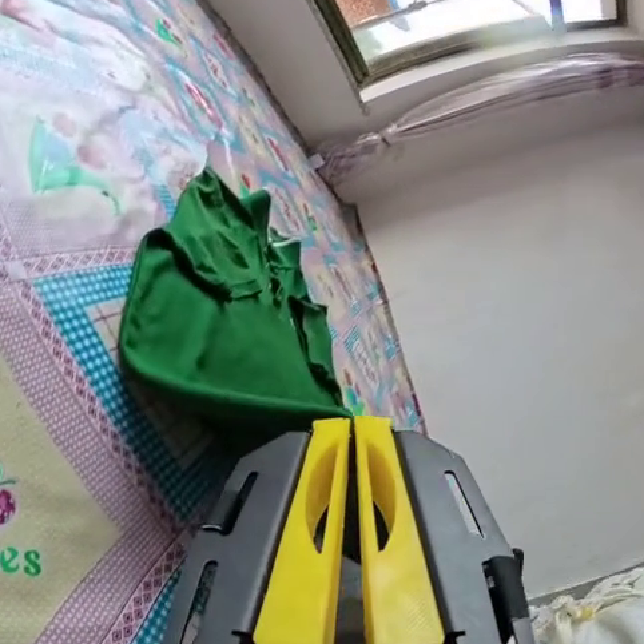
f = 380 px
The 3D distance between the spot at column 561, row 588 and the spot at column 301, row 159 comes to 216.7 cm.
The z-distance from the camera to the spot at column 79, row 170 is 36.0 cm.
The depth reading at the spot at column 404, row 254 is 209.3 cm.
